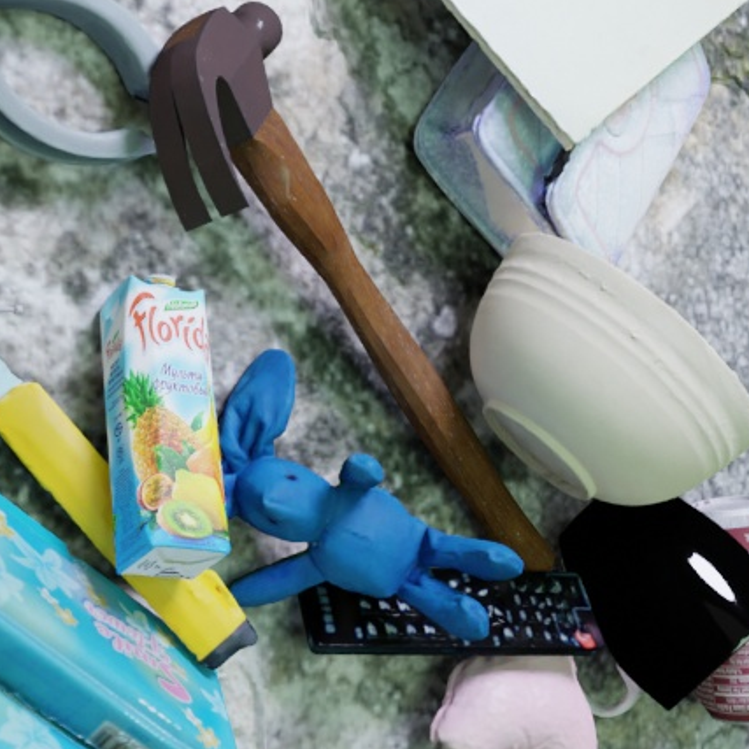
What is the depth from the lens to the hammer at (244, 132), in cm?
74.7
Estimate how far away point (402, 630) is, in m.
0.75
